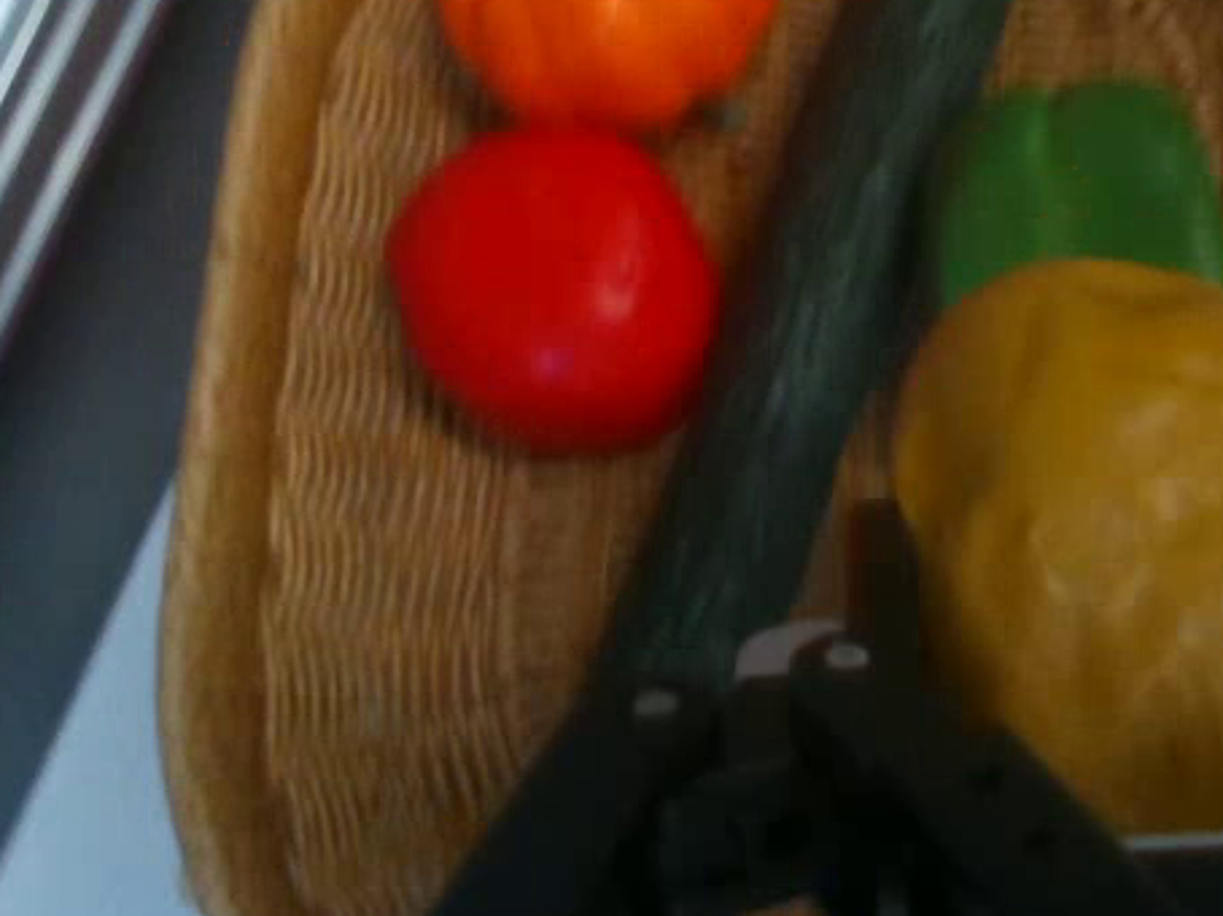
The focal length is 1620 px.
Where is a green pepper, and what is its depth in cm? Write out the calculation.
Location: (1086, 171)
Edges: (929, 201), (1217, 180)
Span in the image = √((1217 − 929)² + (201 − 180)²) = 289 px
Real span ≈ 5.8 cm
Distance = focal length × real span / span in the image = 1620 × 5.8 / 289 = 32.5 cm
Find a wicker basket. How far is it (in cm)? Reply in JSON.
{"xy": [386, 580], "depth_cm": 37.2}
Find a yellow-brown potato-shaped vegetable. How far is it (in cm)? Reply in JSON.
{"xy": [1130, 486], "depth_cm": 15.8}
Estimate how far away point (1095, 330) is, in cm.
17.1
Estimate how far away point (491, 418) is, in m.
0.36
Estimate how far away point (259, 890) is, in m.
0.32
